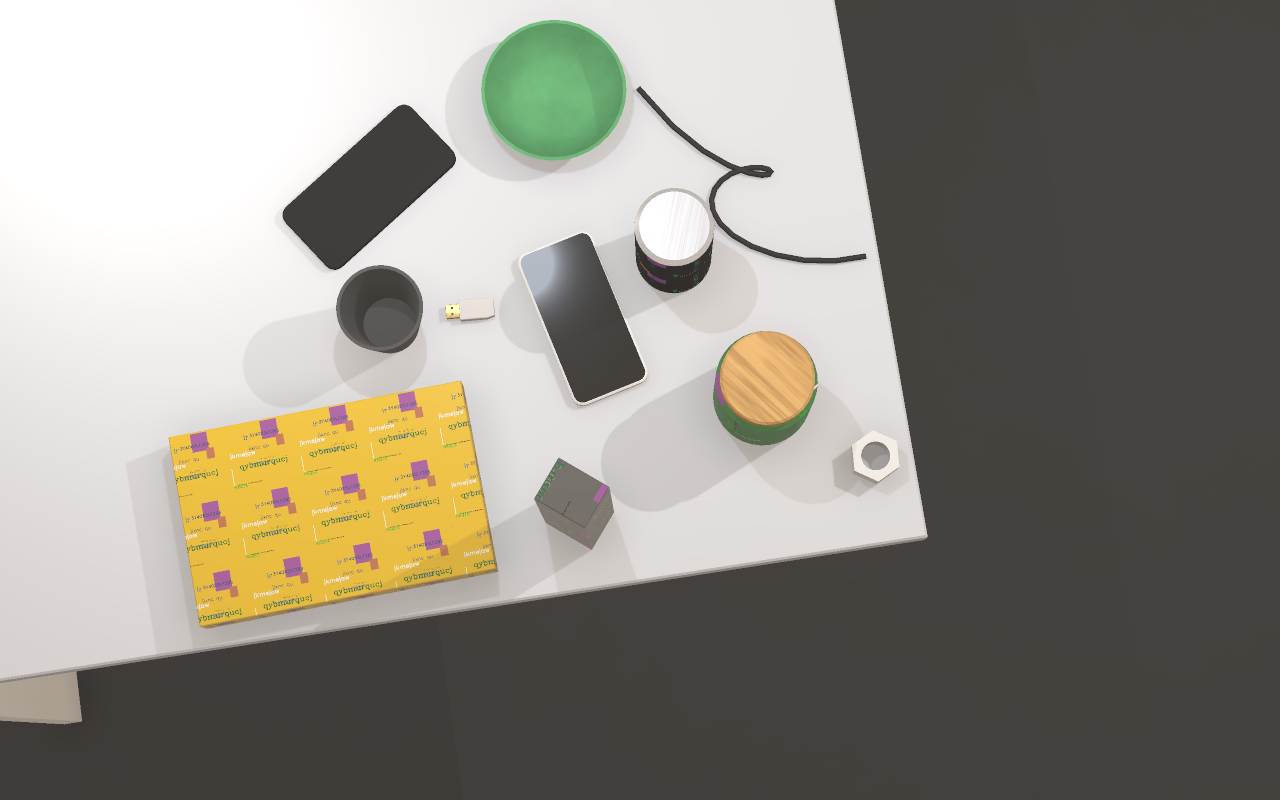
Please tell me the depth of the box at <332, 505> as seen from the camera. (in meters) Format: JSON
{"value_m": 1.97}
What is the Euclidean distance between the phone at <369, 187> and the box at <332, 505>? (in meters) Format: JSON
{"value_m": 0.29}
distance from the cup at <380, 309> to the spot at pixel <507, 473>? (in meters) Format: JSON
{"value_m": 0.18}
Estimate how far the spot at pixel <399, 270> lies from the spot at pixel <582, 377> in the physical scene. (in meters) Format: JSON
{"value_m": 0.18}
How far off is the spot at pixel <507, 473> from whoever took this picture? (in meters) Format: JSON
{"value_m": 2.01}
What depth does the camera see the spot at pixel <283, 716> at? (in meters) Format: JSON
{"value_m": 2.64}
